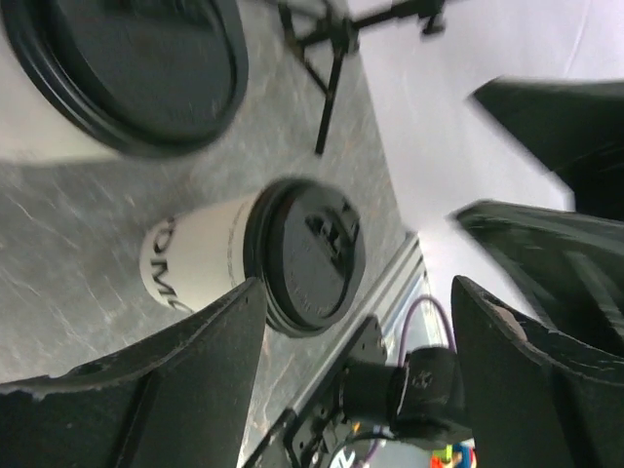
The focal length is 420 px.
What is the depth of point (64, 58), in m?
0.12
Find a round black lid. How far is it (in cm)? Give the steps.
Pixel: (311, 244)
Edges: (292, 181), (329, 327)
Span in pixels = √((329 − 292)² + (327 − 181)²) = 151 px
Actual span ≈ 8.4 cm
Distance from the camera = focal length × actual span ÷ span in pixels = 420 × 8.4 ÷ 151 = 23.4 cm
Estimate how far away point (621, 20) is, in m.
0.47
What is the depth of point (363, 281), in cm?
52.2
